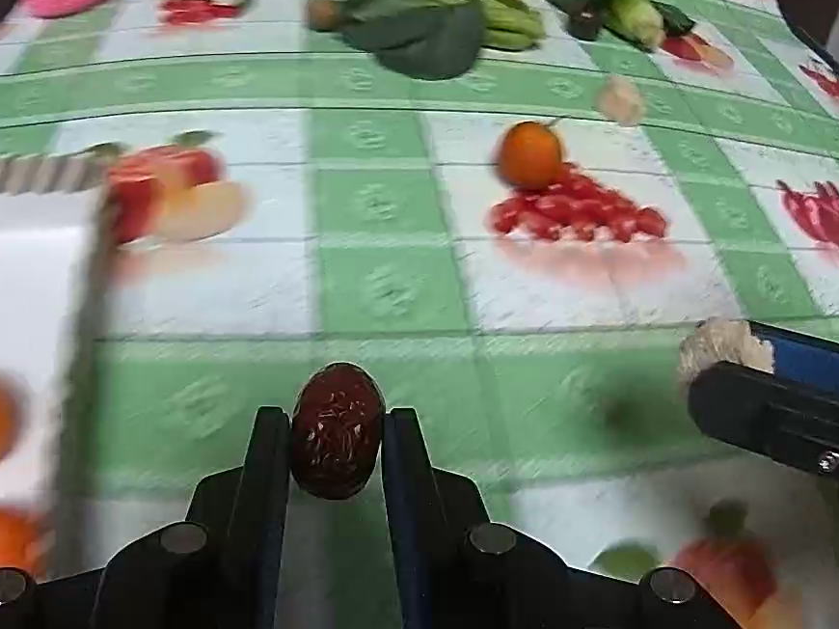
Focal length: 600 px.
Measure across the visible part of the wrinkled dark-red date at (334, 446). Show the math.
Actual size ≈ 2.9 cm
Edges: (328, 498), (344, 363)
Size in pixels = √((344 - 328)² + (498 - 363)²) = 136 px
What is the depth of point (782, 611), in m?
0.138
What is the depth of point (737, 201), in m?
0.273
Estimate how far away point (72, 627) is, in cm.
6.6
